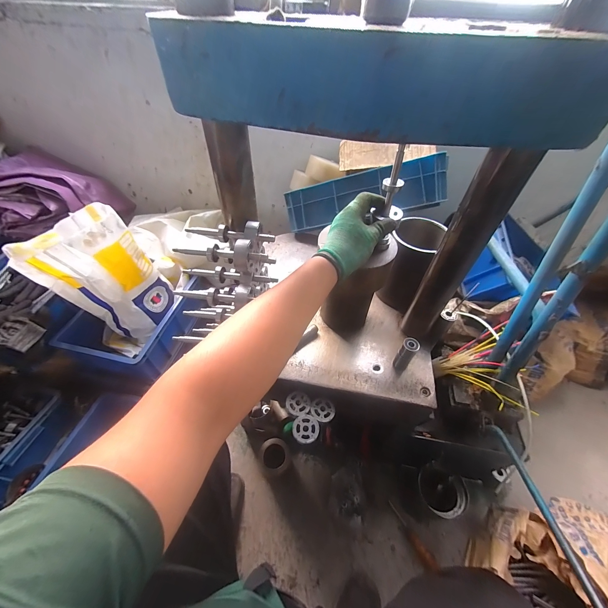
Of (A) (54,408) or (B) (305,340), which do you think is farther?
(A) (54,408)

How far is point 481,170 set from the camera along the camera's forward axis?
372 millimetres

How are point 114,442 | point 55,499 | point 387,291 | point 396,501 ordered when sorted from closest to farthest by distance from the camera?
point 55,499
point 114,442
point 387,291
point 396,501

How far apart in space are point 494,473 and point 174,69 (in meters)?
1.128

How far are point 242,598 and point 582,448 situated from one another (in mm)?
1115

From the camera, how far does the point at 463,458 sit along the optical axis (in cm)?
87.9

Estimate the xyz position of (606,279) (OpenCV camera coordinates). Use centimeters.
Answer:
(124.0, -10.2, 109.3)

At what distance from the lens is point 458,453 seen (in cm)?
90.3

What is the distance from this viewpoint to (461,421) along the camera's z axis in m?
0.636

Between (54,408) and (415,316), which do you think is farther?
(54,408)

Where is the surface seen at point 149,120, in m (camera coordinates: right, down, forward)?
(-0.550, -0.654, 0.952)

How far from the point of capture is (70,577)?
6.12 inches

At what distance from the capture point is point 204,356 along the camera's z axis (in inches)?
10.15

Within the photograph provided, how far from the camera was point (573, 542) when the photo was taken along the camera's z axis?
58.9 cm

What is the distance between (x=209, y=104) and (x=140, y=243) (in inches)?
31.04

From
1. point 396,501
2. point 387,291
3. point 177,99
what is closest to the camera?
point 177,99

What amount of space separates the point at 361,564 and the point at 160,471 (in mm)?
773

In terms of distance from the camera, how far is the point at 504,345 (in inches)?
22.81

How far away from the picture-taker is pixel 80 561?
0.161 meters

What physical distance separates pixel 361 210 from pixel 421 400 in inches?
15.25

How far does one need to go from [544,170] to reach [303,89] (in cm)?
104.4

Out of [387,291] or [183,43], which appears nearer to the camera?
[183,43]

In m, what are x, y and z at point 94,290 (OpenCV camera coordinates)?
(-0.590, -0.038, 0.753)
